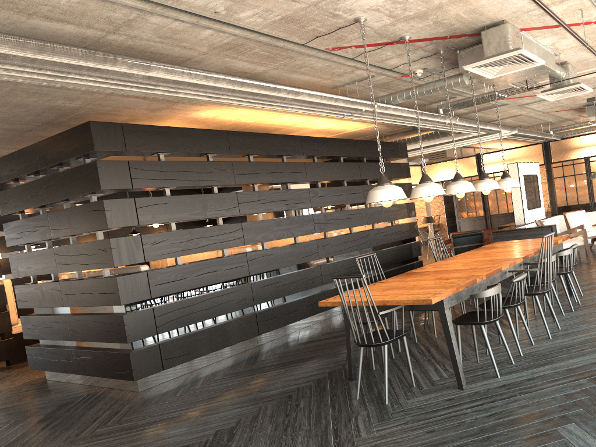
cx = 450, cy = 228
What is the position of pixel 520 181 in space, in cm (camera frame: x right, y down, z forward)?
(143, -96, 1003)

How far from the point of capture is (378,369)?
4.60 m

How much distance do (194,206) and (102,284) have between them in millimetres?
1199

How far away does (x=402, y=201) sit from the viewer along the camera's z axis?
14101mm

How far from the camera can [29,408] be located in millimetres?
4896

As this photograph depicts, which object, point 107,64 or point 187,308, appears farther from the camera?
point 187,308

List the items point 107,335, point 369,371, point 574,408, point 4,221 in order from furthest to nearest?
point 4,221 > point 107,335 > point 369,371 > point 574,408

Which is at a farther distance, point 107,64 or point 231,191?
point 231,191

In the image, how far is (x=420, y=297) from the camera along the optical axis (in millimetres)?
3680

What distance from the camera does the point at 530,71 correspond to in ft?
18.5

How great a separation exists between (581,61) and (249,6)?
173 inches

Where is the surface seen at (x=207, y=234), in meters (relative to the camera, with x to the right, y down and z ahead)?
(-2.86, 0.07, 5.66)

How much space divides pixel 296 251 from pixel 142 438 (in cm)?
334

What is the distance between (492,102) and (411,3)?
4.63 metres

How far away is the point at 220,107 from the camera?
20.5 ft

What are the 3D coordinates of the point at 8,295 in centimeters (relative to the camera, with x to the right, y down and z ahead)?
(-648, 98, 708)

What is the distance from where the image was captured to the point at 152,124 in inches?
261

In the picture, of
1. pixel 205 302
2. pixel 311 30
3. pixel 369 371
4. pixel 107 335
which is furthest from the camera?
pixel 205 302

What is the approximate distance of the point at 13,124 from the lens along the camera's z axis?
18.8ft

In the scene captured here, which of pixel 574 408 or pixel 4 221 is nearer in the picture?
pixel 574 408

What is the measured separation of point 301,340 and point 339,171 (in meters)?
2.80

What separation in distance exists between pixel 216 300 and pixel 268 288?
2.47 feet

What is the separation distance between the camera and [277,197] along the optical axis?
6.60 metres
